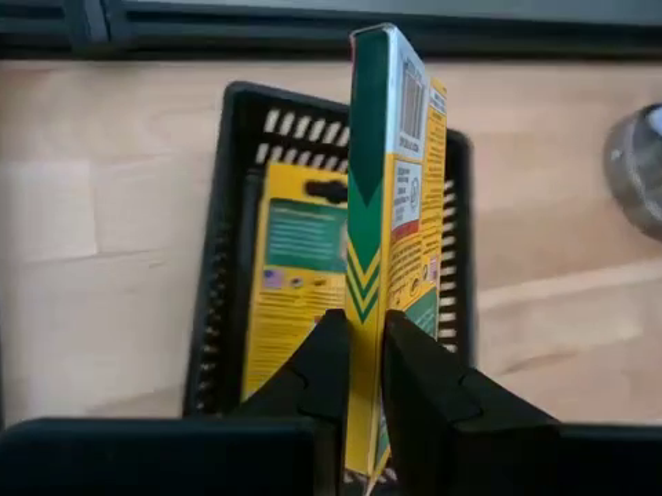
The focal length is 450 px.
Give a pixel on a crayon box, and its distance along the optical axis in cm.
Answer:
(386,207), 9.1 cm

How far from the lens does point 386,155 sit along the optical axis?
90 mm

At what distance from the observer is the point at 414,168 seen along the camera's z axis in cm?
10.8

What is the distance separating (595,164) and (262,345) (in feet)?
0.85

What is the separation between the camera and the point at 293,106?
0.19 meters

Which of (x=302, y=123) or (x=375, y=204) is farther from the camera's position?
(x=302, y=123)

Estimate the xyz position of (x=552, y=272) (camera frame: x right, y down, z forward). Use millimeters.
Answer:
(134, 15, 273)

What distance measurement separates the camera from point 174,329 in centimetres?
20.1

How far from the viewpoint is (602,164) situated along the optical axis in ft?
1.01

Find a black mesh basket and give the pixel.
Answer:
(235, 248)

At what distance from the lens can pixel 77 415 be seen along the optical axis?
18.0 cm

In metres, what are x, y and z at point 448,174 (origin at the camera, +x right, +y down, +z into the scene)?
(0.054, -0.034, 0.207)

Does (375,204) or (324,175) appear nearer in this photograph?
(375,204)

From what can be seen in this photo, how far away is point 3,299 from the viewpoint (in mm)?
182

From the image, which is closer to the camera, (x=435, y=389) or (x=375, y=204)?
(x=435, y=389)

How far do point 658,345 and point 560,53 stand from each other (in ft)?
0.67

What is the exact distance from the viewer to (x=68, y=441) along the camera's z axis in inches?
1.35

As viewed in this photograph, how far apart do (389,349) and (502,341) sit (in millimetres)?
189

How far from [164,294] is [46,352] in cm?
5.3
